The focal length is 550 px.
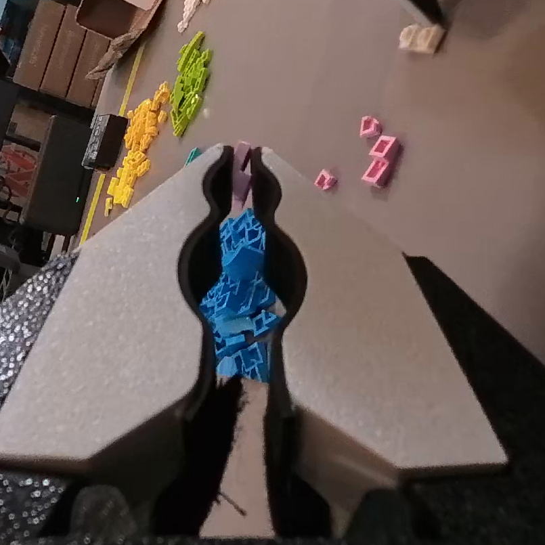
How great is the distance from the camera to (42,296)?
86 millimetres

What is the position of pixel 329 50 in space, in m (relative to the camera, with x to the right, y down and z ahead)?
(0.024, -0.098, 0.229)

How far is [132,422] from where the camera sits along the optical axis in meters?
0.070

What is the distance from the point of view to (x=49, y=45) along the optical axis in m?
3.666

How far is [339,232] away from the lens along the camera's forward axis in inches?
4.02

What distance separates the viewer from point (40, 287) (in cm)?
8.7

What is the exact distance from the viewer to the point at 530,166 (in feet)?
0.449

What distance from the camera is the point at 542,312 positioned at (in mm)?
128

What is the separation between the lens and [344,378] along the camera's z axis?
3.02 inches

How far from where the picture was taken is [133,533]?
0.062m
